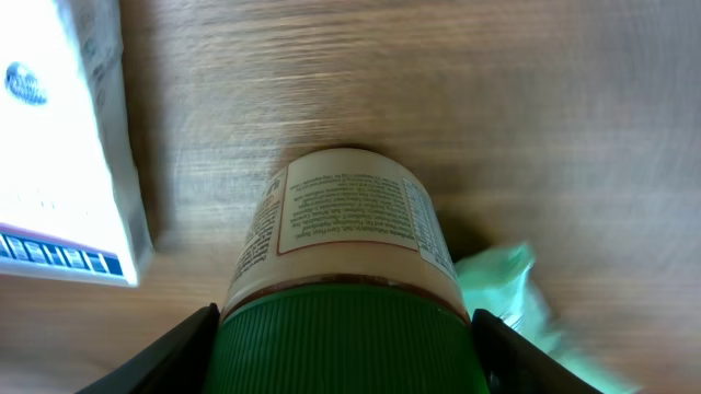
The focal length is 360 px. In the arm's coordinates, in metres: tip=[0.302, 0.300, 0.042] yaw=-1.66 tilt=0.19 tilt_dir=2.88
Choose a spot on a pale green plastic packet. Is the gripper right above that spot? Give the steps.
Pale green plastic packet: at (497, 288)
Going straight down, the gripper lands at: (352, 210)
Error right in the picture ~ 0.051 m
Error up in the picture ~ -0.012 m
Picture right, in the arm's axes = (cos(yaw), sin(yaw)) = (cos(-1.66), sin(-1.66)) = (-0.089, -0.996)
Picture up, in the arm's axes = (-sin(yaw), cos(yaw)) = (0.996, -0.089)
Move = error right * picture right + error up * picture up = 0.051 * (-0.089, -0.996) + (-0.012) * (0.996, -0.089) = (-0.016, -0.050) m
Target = tip + move = (0.302, 0.300) + (-0.016, -0.050) = (0.286, 0.250) m
Length of the move = sqrt((-0.016)**2 + (-0.050)**2) = 0.052 m
Lined up (within 0.02 m)? 0.052 >= 0.02, so no
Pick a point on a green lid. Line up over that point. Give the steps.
Green lid: at (322, 338)
Going straight down, the gripper lands at: (352, 210)
Error right in the picture ~ -0.004 m
Error up in the picture ~ 0.029 m, ignoring height (the point only appears below the landing spot because of the viewpoint)
Picture right, in the arm's axes = (cos(yaw), sin(yaw)) = (cos(-1.66), sin(-1.66)) = (-0.089, -0.996)
Picture up, in the arm's axes = (-sin(yaw), cos(yaw)) = (0.996, -0.089)
Move = error right * picture right + error up * picture up = -0.004 * (-0.089, -0.996) + 0.029 * (0.996, -0.089) = (0.029, 0.001) m
Target = tip + move = (0.302, 0.300) + (0.029, 0.001) = (0.331, 0.301) m
Length of the move = sqrt(0.029**2 + 0.001**2) = 0.029 m
Already lined up (within 0.02 m)? 0.029 >= 0.02, so no
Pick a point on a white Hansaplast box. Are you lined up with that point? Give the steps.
White Hansaplast box: at (73, 234)
Going straight down, the gripper lands at: (352, 210)
Error right in the picture ~ -0.097 m
Error up in the picture ~ 0.001 m
Picture right, in the arm's axes = (cos(yaw), sin(yaw)) = (cos(-1.66), sin(-1.66)) = (-0.089, -0.996)
Picture up, in the arm's axes = (-sin(yaw), cos(yaw)) = (0.996, -0.089)
Move = error right * picture right + error up * picture up = -0.097 * (-0.089, -0.996) + 0.001 * (0.996, -0.089) = (0.010, 0.097) m
Target = tip + move = (0.302, 0.300) + (0.010, 0.097) = (0.312, 0.397) m
Length of the move = sqrt(0.010**2 + 0.097**2) = 0.098 m
Lined up (within 0.02 m)? 0.098 >= 0.02, so no
